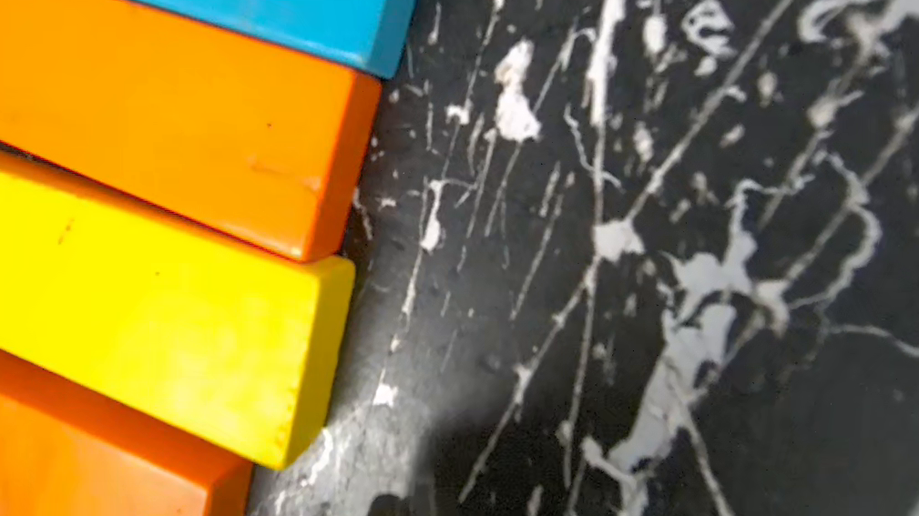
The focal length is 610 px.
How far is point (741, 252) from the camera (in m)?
0.089
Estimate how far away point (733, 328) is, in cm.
9.0
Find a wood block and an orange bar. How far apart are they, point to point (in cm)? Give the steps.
Wood block: pixel (200, 329), depth ≈ 9.8 cm
Orange bar: pixel (91, 496), depth ≈ 10.2 cm
Difference in the image plane ≈ 3.3 cm
Depth difference = 10.2 − 9.8 = 0.4 cm
Total distance = √(difference in the image plane² + depth difference²) = √(3.3² + 0.4²) = 3.3 cm
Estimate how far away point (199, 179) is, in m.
0.100
